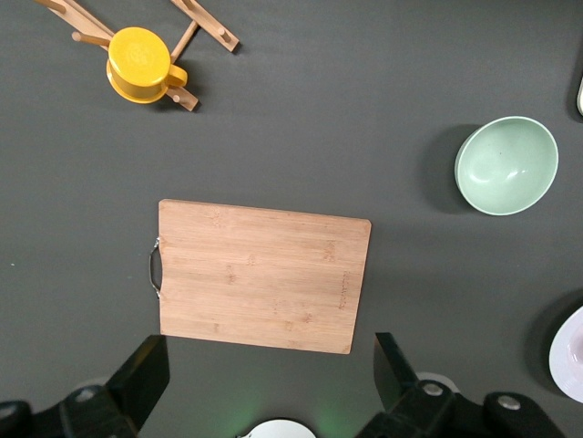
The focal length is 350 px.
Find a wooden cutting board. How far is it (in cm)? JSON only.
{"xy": [253, 276], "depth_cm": 57.9}
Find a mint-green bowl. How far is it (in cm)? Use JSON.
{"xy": [506, 163], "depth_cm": 52.0}
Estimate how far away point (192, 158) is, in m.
0.542
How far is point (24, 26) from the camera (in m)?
0.499
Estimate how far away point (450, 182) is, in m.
0.542
